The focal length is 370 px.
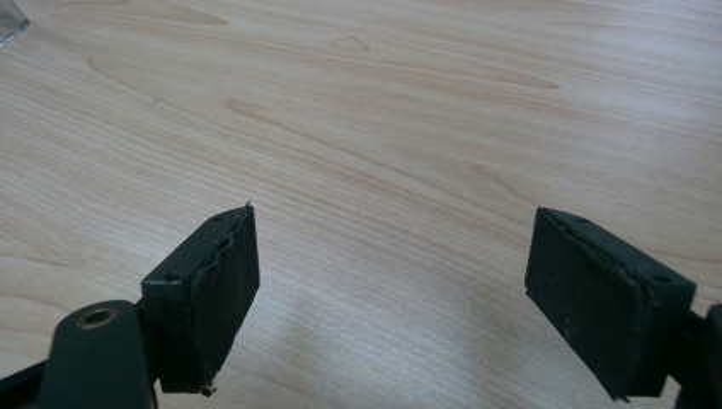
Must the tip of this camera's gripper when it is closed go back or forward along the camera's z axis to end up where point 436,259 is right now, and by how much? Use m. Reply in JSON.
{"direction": "forward", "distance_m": 0.019}

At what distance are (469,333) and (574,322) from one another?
0.044 m

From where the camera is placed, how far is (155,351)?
0.065m

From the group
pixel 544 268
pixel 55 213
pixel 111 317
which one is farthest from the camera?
pixel 55 213

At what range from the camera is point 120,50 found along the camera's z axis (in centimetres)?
20.0

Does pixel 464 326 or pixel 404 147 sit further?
pixel 404 147

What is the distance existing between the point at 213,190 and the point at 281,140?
35 millimetres

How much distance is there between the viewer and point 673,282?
0.061 metres

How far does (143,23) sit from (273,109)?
0.367 feet

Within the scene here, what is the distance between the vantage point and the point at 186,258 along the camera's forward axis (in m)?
0.070

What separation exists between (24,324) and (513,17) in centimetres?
25.3

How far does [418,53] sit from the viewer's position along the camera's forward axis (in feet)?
0.611

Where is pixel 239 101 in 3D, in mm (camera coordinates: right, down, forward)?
(-57, -49, 175)

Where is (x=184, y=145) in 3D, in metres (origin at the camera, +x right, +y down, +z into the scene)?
(-0.078, -0.026, 0.163)

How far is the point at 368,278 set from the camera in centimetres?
12.9

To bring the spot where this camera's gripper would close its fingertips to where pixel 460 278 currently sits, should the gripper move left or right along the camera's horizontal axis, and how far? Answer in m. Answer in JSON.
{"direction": "right", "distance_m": 0.026}

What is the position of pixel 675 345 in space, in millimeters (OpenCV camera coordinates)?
(53, 24, 62)

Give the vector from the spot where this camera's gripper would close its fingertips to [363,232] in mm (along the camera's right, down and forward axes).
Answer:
(-8, 4, 25)

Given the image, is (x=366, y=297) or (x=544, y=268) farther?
(x=366, y=297)

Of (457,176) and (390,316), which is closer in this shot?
(390,316)

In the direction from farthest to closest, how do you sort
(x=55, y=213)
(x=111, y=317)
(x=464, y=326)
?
(x=55, y=213) → (x=464, y=326) → (x=111, y=317)

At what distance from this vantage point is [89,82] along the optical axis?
0.188 metres

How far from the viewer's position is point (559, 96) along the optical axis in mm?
168

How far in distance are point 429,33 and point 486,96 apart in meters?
0.052

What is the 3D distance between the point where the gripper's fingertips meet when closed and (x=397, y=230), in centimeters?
2.6

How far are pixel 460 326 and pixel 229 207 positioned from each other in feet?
0.316

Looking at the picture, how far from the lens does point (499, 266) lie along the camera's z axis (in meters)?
0.129
